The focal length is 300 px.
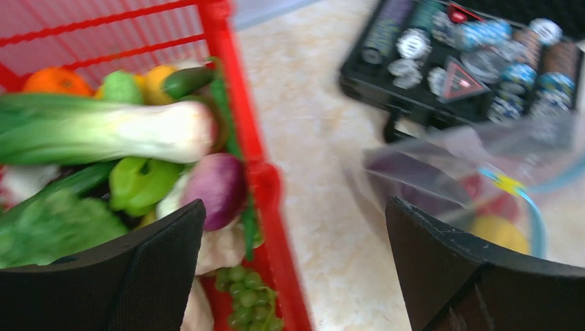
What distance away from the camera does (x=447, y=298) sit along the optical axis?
87mm

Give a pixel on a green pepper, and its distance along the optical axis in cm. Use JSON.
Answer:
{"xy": [137, 183], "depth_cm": 28.3}

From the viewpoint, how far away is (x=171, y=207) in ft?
0.969

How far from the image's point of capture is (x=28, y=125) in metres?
0.261

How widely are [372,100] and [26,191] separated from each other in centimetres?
44.9

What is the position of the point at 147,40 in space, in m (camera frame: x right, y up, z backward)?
(-0.197, 0.165, -0.389)

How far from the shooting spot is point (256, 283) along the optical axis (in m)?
0.339

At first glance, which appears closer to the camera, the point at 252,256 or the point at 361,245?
the point at 252,256

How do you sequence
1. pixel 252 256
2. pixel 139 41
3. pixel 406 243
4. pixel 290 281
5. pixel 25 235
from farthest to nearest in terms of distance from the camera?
1. pixel 139 41
2. pixel 252 256
3. pixel 25 235
4. pixel 290 281
5. pixel 406 243

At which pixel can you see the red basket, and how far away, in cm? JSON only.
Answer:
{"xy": [259, 179], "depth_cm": 18.2}

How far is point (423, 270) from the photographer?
0.104 metres

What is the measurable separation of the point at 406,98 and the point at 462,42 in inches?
5.33

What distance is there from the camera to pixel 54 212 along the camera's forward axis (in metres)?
0.221

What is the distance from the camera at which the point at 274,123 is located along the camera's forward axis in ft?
1.577

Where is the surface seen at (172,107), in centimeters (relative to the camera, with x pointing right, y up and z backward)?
(-11.7, 5.4, -27.6)

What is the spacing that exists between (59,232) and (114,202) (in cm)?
6.0

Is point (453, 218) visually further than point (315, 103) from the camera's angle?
No

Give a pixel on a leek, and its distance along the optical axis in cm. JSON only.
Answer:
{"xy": [116, 130], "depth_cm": 26.8}

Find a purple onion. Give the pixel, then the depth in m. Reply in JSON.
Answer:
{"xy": [217, 189], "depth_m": 0.256}

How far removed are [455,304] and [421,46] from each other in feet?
1.520

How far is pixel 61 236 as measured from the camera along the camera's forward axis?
0.213 meters
